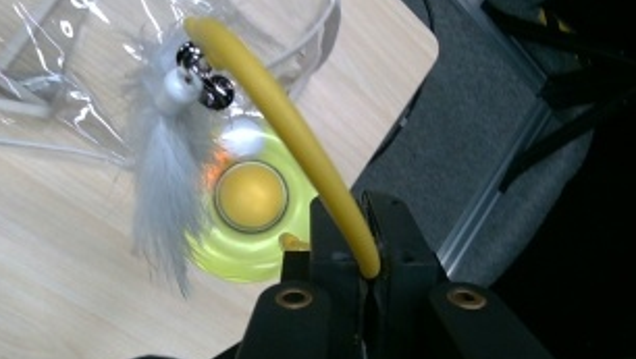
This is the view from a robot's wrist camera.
Query: If I'm looking through this camera, how far away is the spot at (381, 171)?
a. 4 feet b. 3 feet c. 6 feet
Result: a. 4 feet
Query: If you measured straight from the spot at (381, 171) to the spot at (551, 204) with a ruler, what would you get?
a. 4 feet b. 2 feet
Result: b. 2 feet
Query: The spot at (377, 187): more than 2 feet from the lens or not?
a. No b. Yes
Result: b. Yes
Query: the depth at the spot at (551, 204)?
a. 5 feet b. 8 feet c. 13 feet d. 3 feet
Result: a. 5 feet
Query: distance camera the spot at (452, 75)
a. 7 feet b. 3 feet c. 5 feet d. 11 feet
Result: c. 5 feet
